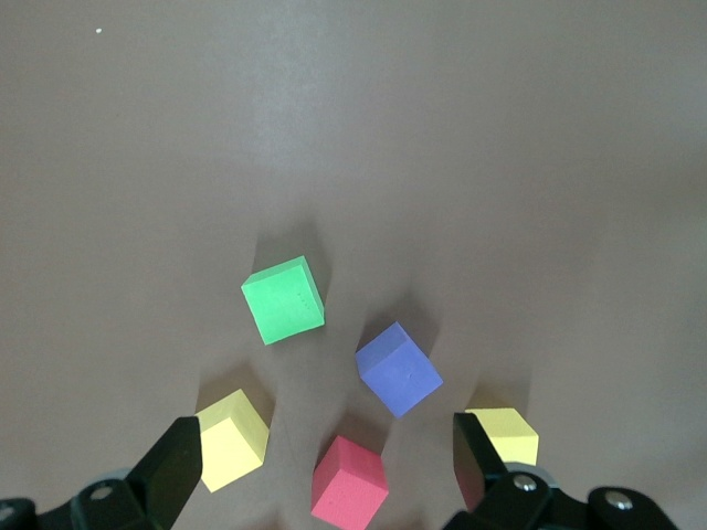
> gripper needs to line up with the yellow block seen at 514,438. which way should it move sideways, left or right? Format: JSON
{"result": "right"}
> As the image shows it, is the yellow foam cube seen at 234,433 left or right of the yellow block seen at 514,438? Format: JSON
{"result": "left"}
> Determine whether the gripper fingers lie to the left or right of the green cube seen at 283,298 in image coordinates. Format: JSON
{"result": "right"}
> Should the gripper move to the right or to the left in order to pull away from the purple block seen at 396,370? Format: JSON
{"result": "left"}
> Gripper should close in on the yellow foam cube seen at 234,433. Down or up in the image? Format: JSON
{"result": "down"}
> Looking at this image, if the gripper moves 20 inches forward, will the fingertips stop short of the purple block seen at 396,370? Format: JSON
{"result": false}
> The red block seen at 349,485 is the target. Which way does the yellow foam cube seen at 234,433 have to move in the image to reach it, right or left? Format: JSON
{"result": "right"}
